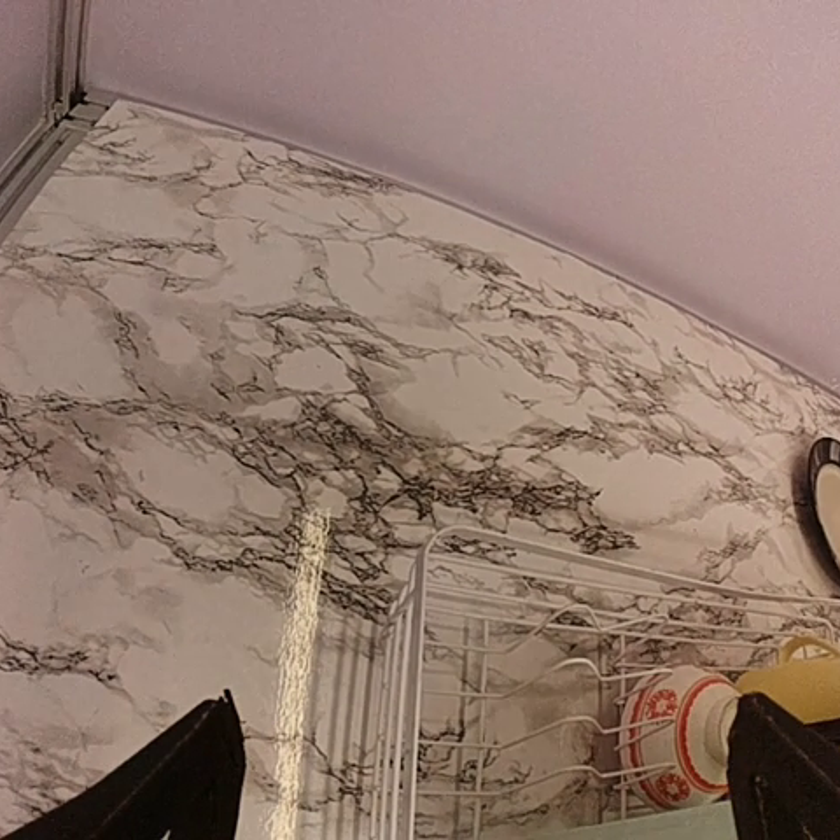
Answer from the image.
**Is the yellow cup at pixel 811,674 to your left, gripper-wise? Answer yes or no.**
no

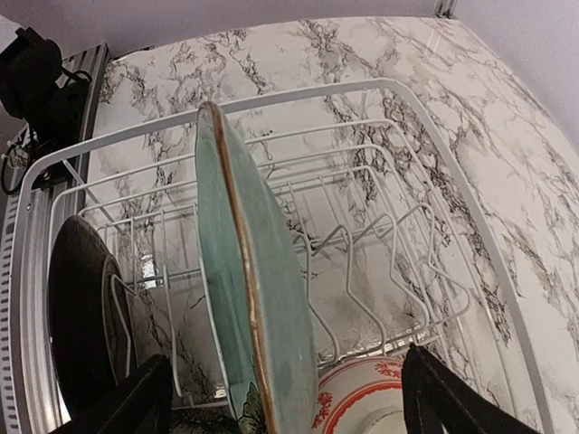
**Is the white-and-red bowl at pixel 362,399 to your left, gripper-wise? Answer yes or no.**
no

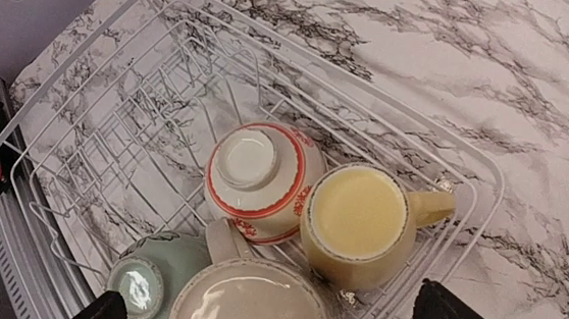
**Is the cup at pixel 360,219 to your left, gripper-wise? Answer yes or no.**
no

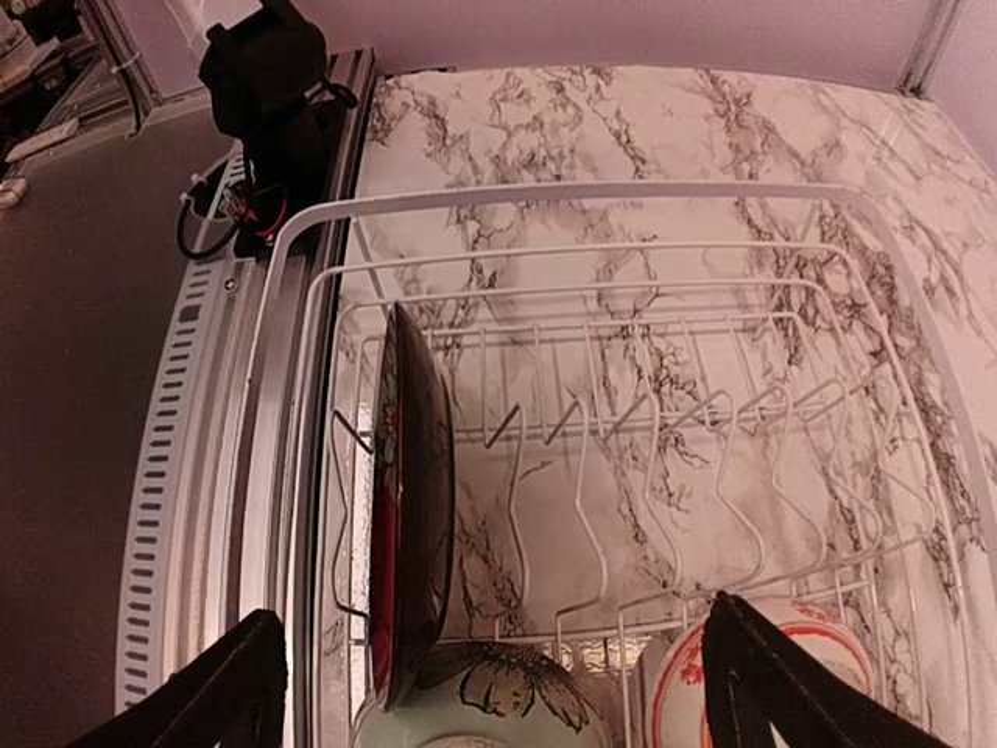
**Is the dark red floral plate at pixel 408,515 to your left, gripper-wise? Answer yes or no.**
yes

